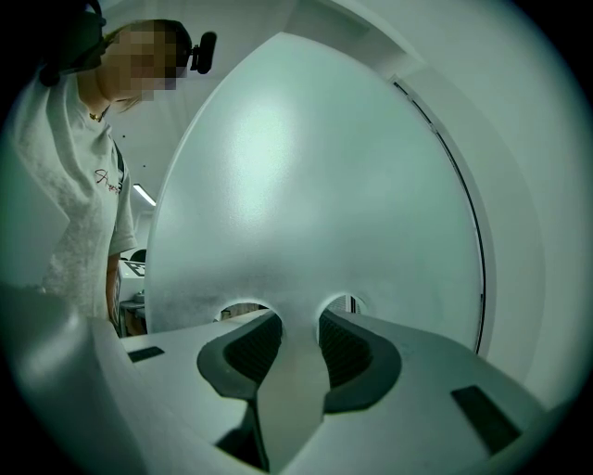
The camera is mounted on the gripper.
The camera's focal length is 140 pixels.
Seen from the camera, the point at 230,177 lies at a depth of 10.6 cm.
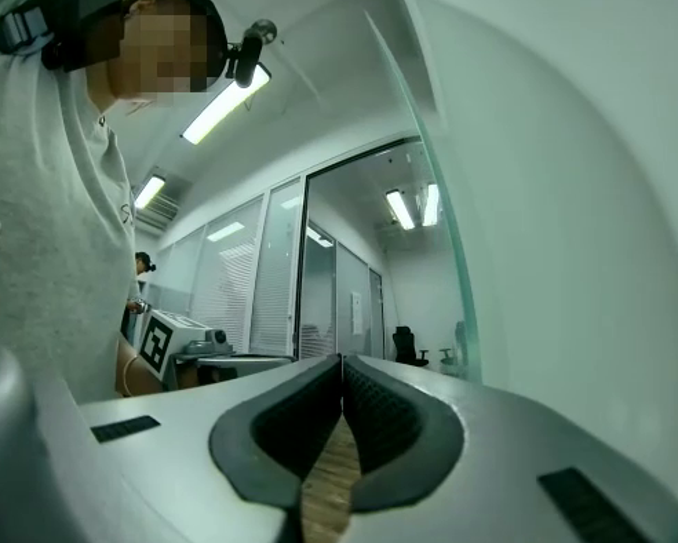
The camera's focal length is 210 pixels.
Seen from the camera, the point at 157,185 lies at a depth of 215.7 cm.
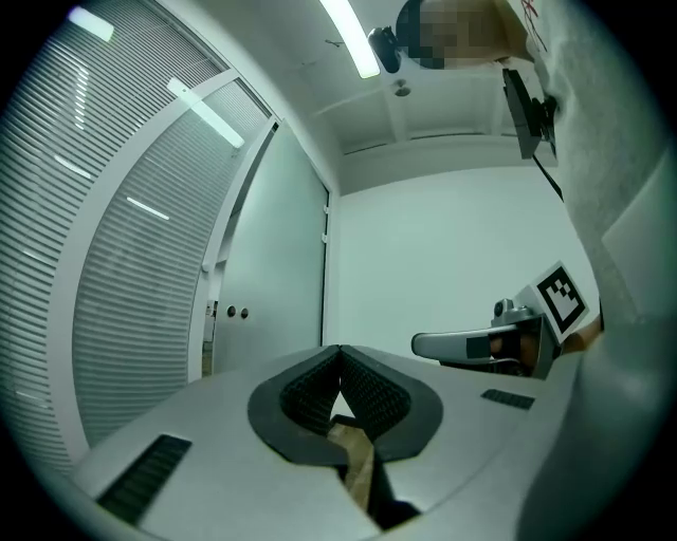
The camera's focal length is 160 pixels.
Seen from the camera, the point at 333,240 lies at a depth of 147.0 cm.
